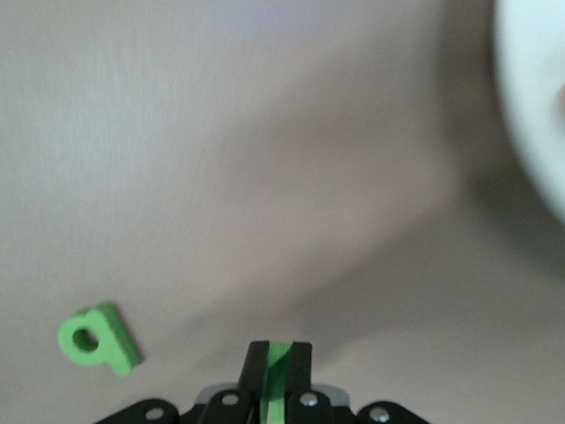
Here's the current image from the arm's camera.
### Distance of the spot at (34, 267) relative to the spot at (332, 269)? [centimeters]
Somewhere around 12.6 centimeters.

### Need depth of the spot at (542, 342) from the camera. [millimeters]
About 184 millimeters.

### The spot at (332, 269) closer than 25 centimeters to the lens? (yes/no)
Yes.

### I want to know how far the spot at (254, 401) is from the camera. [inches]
4.9 inches.

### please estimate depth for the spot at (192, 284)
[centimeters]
Depth: 18.5 centimeters.

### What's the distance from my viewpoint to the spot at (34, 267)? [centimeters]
That's 18.7 centimeters.

